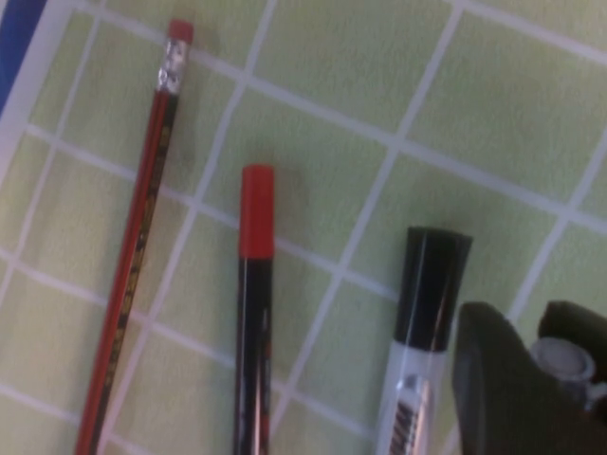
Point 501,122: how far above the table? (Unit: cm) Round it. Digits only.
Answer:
0
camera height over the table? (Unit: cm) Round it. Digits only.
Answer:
16
